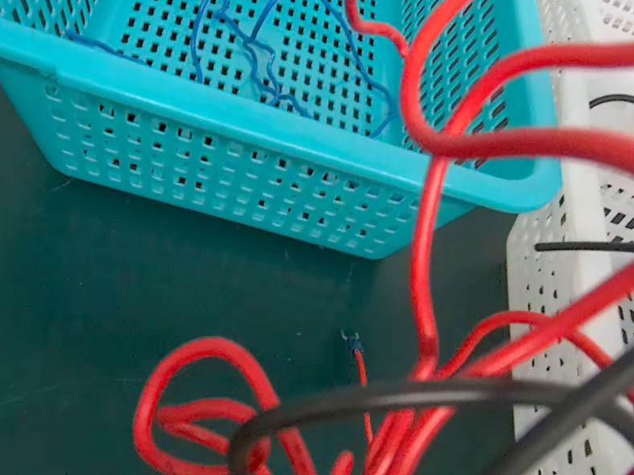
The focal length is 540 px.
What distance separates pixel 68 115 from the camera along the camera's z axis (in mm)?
227

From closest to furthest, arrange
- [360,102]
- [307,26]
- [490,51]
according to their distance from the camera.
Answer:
[490,51]
[360,102]
[307,26]

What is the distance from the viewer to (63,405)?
220 mm

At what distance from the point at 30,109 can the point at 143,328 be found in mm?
100

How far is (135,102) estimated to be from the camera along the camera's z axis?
7.41 inches

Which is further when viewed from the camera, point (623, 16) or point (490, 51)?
point (623, 16)

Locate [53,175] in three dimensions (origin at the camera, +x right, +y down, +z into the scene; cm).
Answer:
(-13.8, -2.9, 28.0)

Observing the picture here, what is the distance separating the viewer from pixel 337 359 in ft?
0.90

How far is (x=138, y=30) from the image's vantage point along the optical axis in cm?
35.5

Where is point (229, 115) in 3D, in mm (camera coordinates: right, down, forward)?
(-32, -39, 196)

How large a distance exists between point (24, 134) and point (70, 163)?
0.04 m

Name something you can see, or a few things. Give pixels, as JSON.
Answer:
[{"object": "black cable", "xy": [525, 454]}]

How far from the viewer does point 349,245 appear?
29.6 cm

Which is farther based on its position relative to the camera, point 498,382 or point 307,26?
point 307,26

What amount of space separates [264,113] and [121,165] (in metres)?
0.09

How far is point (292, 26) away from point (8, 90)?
0.750 feet

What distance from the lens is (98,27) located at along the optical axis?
33.8 centimetres

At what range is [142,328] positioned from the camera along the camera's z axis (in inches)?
9.87
